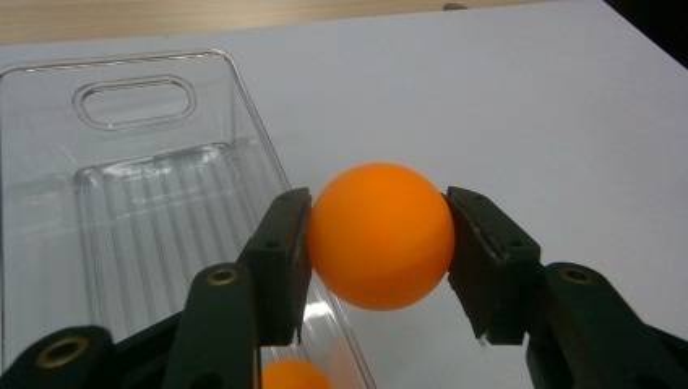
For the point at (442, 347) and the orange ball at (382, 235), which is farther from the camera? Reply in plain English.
Probably the point at (442, 347).
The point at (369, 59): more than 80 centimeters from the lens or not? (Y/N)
N.
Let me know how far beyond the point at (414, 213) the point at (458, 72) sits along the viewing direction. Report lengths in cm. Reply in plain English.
It's 26.8 centimeters deeper.
